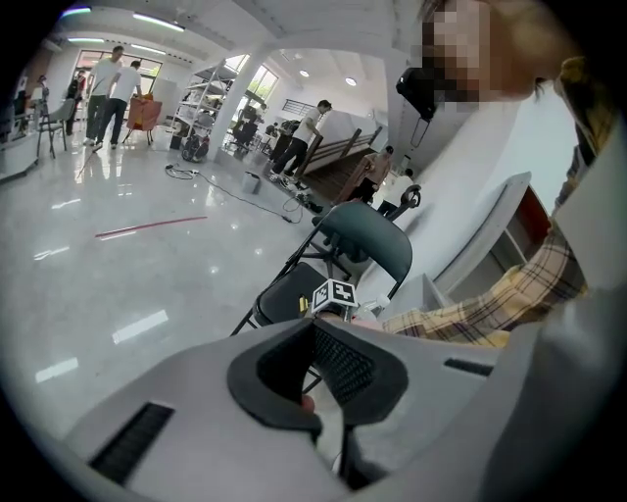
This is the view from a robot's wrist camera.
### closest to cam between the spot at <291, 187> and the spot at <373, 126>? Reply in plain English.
The nearer one is the spot at <291, 187>.

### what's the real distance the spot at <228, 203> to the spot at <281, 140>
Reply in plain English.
Around 8.4 ft, point to point.

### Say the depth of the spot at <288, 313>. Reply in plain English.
About 1.4 ft from the camera.

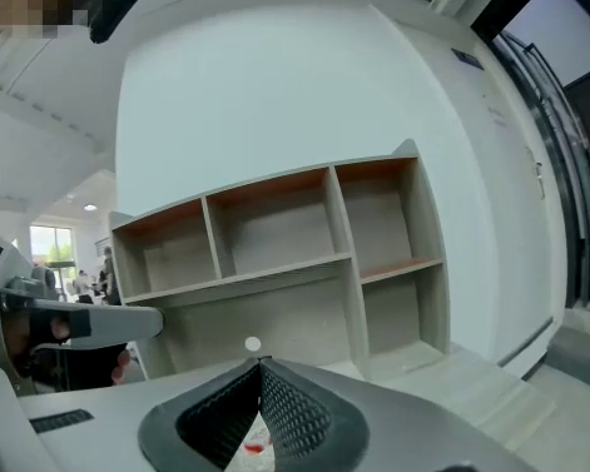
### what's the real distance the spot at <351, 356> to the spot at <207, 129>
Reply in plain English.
Around 2.9 ft, point to point.

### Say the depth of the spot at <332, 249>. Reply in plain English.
About 1.8 ft from the camera.

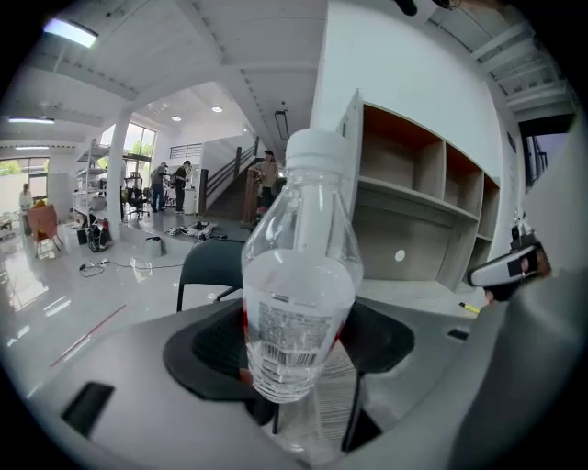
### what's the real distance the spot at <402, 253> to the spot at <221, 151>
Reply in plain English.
Around 17.0 ft, point to point.

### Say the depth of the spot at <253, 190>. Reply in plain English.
About 11.2 ft from the camera.

